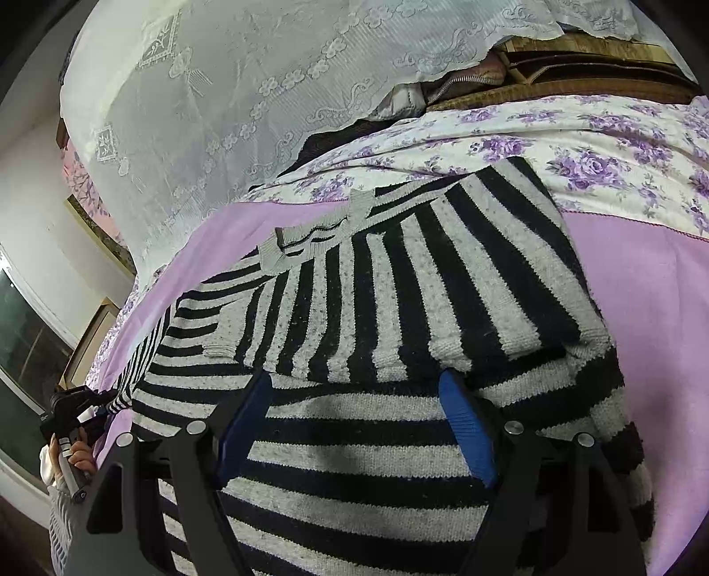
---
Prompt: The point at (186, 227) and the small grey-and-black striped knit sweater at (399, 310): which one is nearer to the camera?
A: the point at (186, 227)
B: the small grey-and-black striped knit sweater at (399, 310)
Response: B

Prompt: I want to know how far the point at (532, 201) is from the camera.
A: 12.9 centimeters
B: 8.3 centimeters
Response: A

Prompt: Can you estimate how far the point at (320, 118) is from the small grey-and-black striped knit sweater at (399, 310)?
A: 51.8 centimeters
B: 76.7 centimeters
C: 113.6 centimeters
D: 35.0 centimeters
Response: A

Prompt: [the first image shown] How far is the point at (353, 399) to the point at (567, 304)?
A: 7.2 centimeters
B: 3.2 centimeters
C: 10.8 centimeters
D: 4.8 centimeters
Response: C

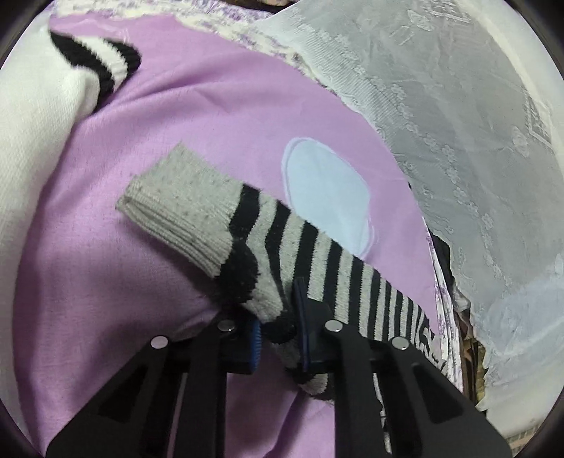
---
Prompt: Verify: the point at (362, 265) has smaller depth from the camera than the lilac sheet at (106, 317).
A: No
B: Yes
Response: A

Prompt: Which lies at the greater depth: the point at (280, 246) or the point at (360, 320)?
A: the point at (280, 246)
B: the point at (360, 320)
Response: B

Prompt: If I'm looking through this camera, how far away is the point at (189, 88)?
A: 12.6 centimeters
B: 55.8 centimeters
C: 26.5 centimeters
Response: A

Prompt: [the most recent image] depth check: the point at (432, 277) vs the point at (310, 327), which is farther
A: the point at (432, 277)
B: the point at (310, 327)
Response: A

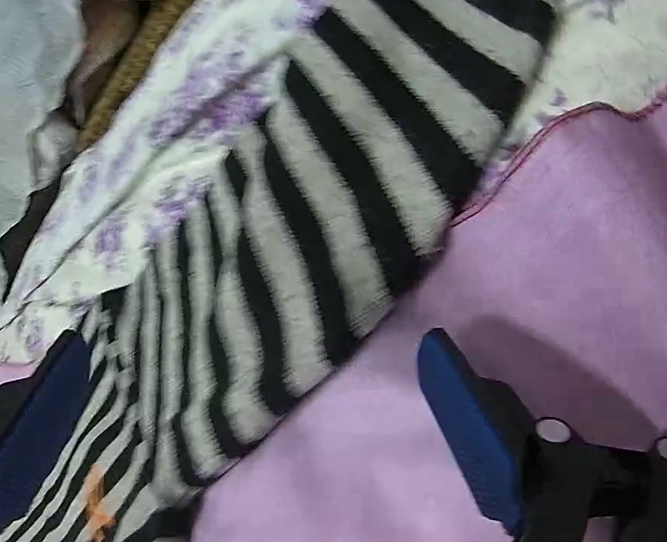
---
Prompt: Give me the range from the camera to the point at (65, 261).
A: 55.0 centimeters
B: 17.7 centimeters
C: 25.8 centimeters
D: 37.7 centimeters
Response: D

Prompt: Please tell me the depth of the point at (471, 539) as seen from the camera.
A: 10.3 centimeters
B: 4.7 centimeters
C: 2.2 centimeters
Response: A

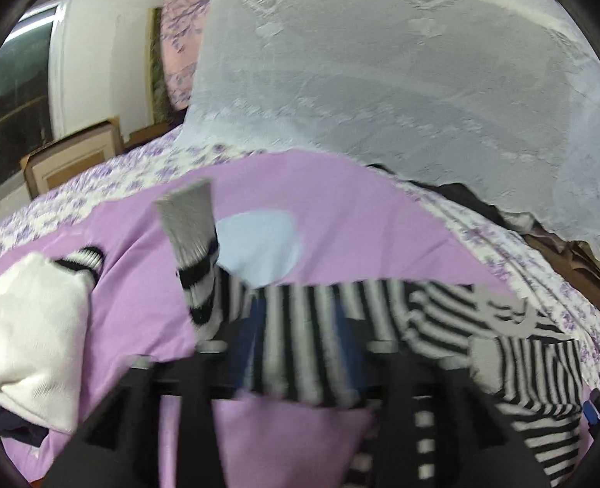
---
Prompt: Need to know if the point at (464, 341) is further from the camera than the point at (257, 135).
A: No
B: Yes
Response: A

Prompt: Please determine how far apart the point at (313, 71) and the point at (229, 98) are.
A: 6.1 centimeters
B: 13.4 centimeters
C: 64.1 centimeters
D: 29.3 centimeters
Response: D

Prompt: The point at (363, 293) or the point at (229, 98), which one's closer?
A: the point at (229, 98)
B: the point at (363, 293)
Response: B

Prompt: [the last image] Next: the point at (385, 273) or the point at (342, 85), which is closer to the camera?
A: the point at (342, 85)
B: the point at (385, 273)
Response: B

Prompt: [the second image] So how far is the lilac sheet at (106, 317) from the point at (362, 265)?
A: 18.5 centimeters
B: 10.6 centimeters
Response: A

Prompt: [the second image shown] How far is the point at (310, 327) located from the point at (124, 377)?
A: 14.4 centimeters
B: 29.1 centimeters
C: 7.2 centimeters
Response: C

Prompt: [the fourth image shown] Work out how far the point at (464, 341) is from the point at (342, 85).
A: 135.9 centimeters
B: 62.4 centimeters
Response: B

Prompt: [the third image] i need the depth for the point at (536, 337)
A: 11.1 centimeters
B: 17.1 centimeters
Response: A

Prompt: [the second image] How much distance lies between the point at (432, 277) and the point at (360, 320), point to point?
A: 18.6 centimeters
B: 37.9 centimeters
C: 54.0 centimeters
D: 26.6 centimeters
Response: B

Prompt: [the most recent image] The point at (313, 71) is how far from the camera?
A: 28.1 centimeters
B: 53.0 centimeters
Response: B

